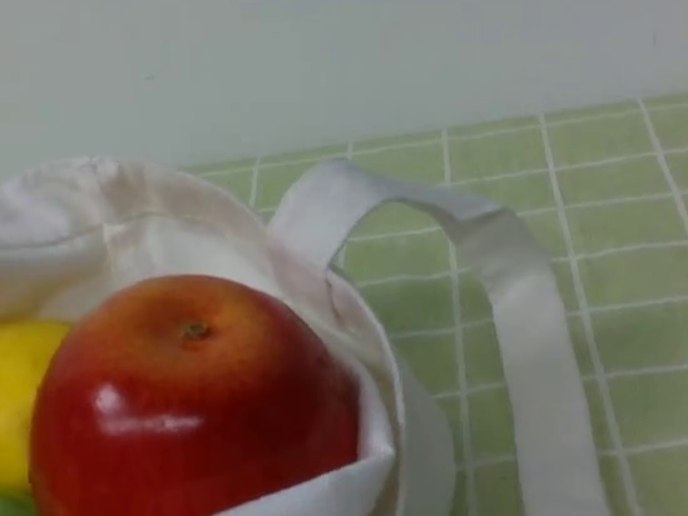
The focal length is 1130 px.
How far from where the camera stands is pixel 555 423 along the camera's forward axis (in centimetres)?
37.2

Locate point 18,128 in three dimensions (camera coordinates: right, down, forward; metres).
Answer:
(-0.170, -0.068, 0.596)

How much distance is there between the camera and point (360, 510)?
0.254 metres

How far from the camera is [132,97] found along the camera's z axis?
585 millimetres

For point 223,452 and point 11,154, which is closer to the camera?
point 223,452

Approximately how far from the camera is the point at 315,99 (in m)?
0.586

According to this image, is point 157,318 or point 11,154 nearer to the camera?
point 157,318

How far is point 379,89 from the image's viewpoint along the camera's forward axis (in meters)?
0.582

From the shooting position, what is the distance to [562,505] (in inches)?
13.53

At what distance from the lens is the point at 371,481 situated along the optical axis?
258mm

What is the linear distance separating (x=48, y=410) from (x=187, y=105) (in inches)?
13.43

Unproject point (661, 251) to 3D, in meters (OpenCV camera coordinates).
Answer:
(0.128, -0.003, 0.462)

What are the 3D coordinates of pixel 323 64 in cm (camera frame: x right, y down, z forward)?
(-1.0, -9.7, 57.5)

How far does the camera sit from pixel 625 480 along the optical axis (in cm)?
35.3

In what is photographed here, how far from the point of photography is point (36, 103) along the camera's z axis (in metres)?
0.587

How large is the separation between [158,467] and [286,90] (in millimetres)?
359

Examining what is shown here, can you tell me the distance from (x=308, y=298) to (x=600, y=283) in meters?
0.178

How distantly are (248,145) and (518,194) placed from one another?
0.158 meters

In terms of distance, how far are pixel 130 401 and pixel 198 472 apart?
0.074ft

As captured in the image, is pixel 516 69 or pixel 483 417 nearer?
pixel 483 417

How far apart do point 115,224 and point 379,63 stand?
261 mm

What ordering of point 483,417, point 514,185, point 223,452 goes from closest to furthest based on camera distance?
point 223,452, point 483,417, point 514,185

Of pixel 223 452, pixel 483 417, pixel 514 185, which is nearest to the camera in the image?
pixel 223 452
